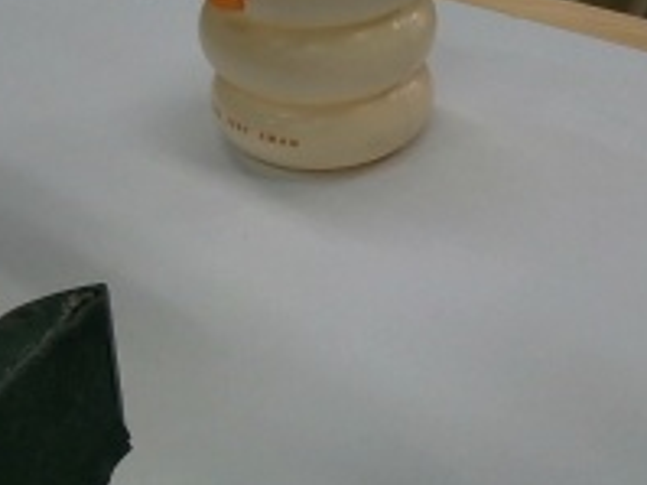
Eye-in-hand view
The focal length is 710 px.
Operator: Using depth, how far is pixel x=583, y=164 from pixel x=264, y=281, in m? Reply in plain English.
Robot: The estimated distance from pixel x=264, y=281 to pixel x=583, y=164 is 0.16 m.
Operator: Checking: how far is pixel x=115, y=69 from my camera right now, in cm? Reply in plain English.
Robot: The estimated depth of pixel x=115, y=69 from the camera is 41 cm.
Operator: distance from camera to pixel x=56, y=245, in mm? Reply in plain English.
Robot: The range from the camera to pixel x=56, y=245 is 290 mm.
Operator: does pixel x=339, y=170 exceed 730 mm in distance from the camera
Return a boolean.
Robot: False
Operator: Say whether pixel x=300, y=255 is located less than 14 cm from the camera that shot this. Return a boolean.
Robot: False
